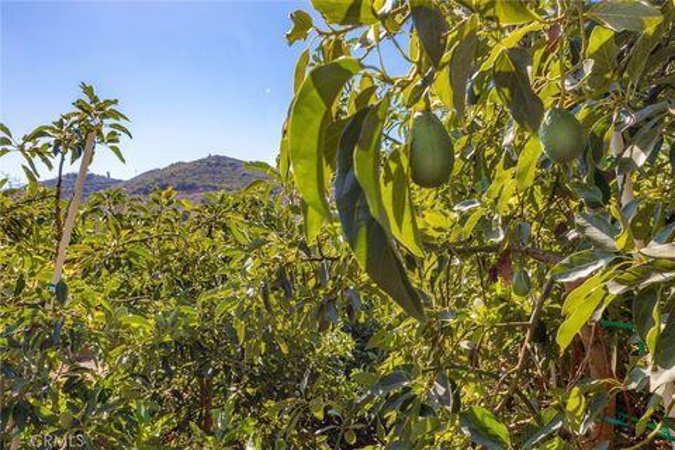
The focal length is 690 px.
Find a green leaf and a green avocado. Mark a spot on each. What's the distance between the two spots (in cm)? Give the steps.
Green leaf: at (369, 228), depth ≈ 67.6 cm
Green avocado: at (431, 151), depth ≈ 85.0 cm
Offset across the image ≈ 12.6 cm
Depth offset = 85.0 - 67.6 = 17.4 cm
Total distance = √(offset across the image² + depth offset²) = √(12.6² + 17.4²) = 21.5 cm
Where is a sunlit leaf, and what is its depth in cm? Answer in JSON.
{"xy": [315, 127], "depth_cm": 72.9}
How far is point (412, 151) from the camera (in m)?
0.851
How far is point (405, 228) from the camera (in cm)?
81.2
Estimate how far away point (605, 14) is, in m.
0.934
